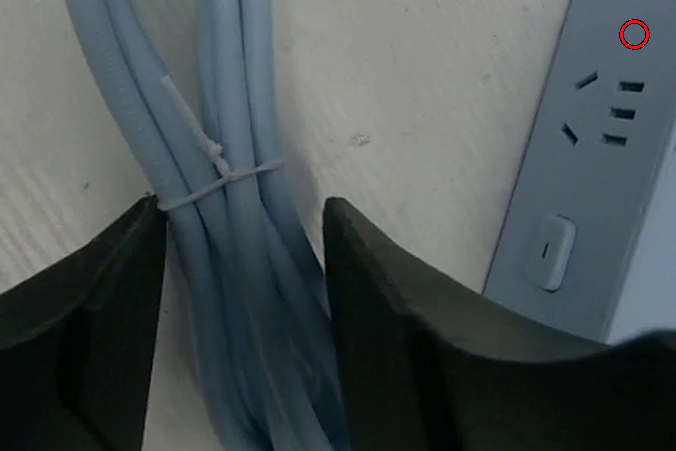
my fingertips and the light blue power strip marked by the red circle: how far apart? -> 0.099 m
